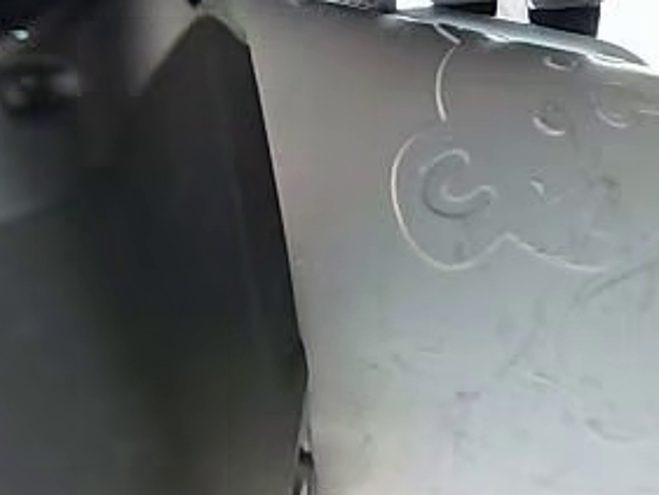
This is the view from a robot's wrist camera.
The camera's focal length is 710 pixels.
Does pixel (83, 348) appear deeper in the image than pixel (383, 364)? (yes/no)
=> No
From pixel (383, 364), how far is pixel (371, 165) (inches)?
=> 0.8in
distance from camera to pixel (245, 453) (inches)?
=> 2.6in
I need to know if pixel (282, 141) is closer than 2in to the camera. (yes/no)
=> No
At what distance from the camera does pixel (371, 165) appear (inches)?
=> 3.0in
